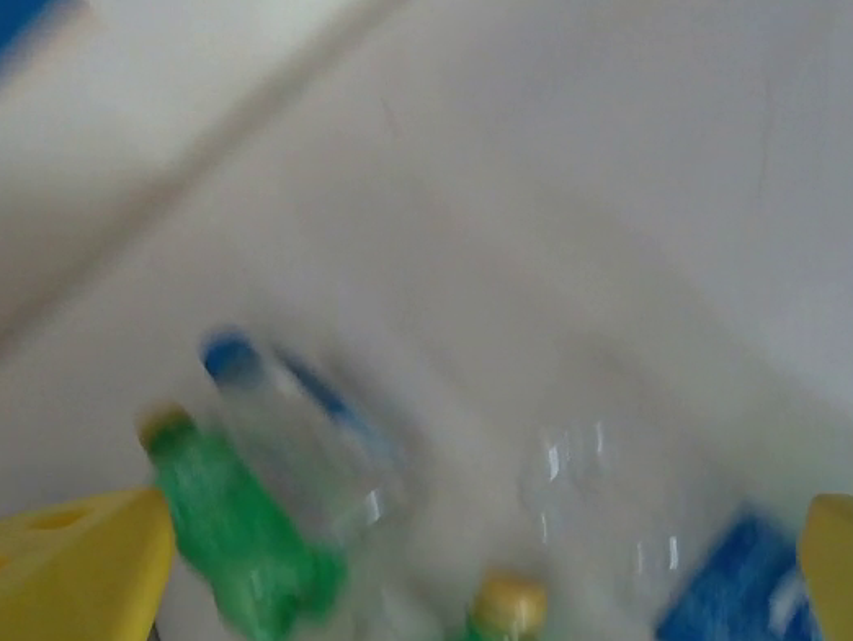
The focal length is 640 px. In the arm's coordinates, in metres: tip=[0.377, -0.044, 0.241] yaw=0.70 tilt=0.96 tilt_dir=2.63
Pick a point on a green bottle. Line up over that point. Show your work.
Green bottle: pixel (239, 538)
Spot straight below the gripper: (706, 556)
Error right in the picture ≈ -0.219 m
Error up in the picture ≈ 0.007 m
Picture right, in the arm's axes = (cos(yaw), sin(yaw)) = (cos(0.70), sin(0.70)) = (0.765, 0.644)
Picture up, in the arm's axes = (-sin(yaw), cos(yaw)) = (-0.644, 0.765)
Move = error right × picture right + error up × picture up = -0.219 × (0.765, 0.644) + 0.007 × (-0.644, 0.765) = (-0.172, -0.136) m
Goal = tip + move = (0.377, -0.044) + (-0.172, -0.136) = (0.205, -0.180) m
Length of the move = √((-0.172)² + (-0.136)²) = 0.219 m
Lined up already (within 0.02 m)? 0.219 ≥ 0.02, so no
